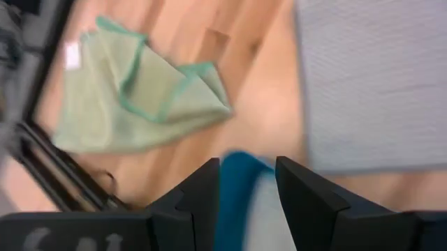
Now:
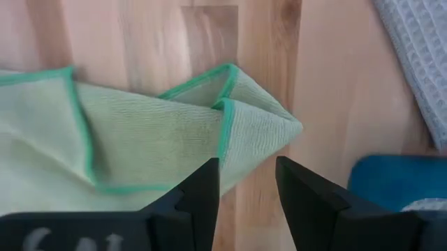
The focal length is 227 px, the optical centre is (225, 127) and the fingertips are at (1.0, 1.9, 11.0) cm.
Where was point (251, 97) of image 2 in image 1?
[211, 83]
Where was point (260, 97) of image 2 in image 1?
[216, 85]
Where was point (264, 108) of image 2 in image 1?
[213, 90]
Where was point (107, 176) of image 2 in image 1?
[129, 94]
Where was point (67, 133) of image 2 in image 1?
[125, 64]
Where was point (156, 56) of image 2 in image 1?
[184, 46]
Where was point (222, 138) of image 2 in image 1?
[179, 89]
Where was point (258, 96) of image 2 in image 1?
[215, 84]
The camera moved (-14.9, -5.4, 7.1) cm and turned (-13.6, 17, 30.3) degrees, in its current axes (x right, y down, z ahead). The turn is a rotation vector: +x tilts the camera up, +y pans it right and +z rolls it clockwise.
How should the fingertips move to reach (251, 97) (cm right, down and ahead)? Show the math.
Same point in image 1: (211, 83)
Lens distortion: small
Without the rotation = (211, 83) rotated by (13.6, -17, -30.3) degrees = (99, 54)
Parallax in x = 99 − 251 = -152 px
Pixels from centre = 99 − 225 = -126 px
Depth = (focal length × move right − pixels from centre × move ahead) / parallax = (227 × (-14.9) − (-126) × 7.1) / (-152) = (-3382.3 − (-894.6)) / (-152) = -2487.7 / (-152) = 16.4 cm
Right of the camera = (x − centre x) × depth / focal length = (251 − 225) × 16.4 / 227 = 1.9 cm
Down from the camera = (y − centre y) × depth / focal length = (97 − 127) × 16.4 / 227 = -2.2 cm
From the fingertips = (right, down, depth) − fingertips = (1.9, -2.2, 16.4) − (1.0, 1.9, 11.0) = (0.9, -4.1, 5.4) cm
Between the fingers? no
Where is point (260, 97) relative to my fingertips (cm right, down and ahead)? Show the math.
Same point in image 1: (216, 85)
Lens distortion: small
Without the rotation = (216, 85) rotated by (13.6, -17, -30.3) degrees = (106, 54)
Parallax in x = 106 − 260 = -154 px
Pixels from centre = 106 − 225 = -119 px
Depth = (focal length × move right − pixels from centre × move ahead) / parallax = (227 × (-14.9) − (-119) × 7.1) / (-154) = (-3382.3 − (-844.9)) / (-154) = -2537.4 / (-154) = 16.5 cm
Right of the camera = (x − centre x) × depth / focal length = (260 − 225) × 16.5 / 227 = 2.5 cm
Down from the camera = (y − centre y) × depth / focal length = (97 − 127) × 16.5 / 227 = -2.2 cm
From the fingertips = (right, down, depth) − fingertips = (2.5, -2.2, 16.5) − (1.0, 1.9, 11.0) = (1.5, -4.1, 5.5) cm
Between the fingers? no
